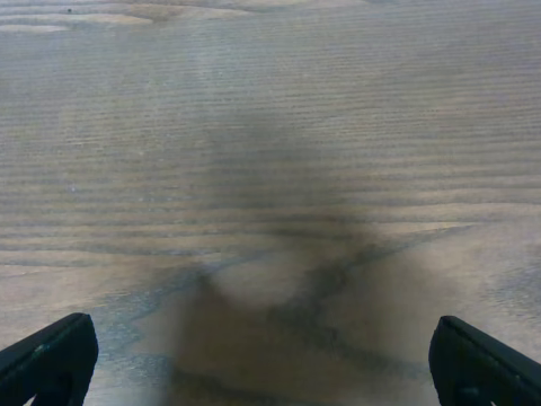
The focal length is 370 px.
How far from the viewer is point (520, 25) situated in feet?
0.85

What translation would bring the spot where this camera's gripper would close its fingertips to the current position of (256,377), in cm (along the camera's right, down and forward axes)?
(-0.3, 4.2, 6.4)

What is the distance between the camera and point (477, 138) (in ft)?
0.71

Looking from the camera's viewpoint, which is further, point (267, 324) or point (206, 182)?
point (206, 182)

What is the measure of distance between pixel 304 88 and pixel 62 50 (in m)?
0.17

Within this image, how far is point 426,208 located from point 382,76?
95 mm

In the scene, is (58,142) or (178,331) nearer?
(178,331)

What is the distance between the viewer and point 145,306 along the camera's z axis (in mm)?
172

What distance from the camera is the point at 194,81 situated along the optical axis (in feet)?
0.77

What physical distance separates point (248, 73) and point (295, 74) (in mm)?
31

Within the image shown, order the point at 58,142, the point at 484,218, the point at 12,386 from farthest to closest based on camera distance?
the point at 58,142
the point at 484,218
the point at 12,386

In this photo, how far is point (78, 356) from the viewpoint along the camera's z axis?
8.7cm

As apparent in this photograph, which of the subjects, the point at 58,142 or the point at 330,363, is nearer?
the point at 330,363

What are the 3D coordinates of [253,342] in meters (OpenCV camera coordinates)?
(-0.008, 0.063, 0.166)

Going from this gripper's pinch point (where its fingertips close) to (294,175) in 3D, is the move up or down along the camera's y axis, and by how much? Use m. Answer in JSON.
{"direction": "up", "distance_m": 0.049}

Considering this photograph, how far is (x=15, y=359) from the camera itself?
6.7cm

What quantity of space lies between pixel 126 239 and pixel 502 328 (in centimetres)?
18.5

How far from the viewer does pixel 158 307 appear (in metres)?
0.17

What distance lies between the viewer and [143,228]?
0.623 ft

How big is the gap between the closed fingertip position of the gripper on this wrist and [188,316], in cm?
8.5

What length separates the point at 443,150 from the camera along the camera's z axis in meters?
0.21

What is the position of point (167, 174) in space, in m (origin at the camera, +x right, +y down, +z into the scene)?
(-0.058, -0.016, 0.205)

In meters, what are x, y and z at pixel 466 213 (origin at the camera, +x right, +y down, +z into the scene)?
(0.103, 0.006, 0.195)

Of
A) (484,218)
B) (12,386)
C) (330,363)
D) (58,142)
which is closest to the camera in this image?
(12,386)

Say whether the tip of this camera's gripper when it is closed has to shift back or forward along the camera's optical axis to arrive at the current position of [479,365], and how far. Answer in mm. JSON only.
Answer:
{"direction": "back", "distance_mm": 20}

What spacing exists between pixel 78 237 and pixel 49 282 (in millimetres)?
26
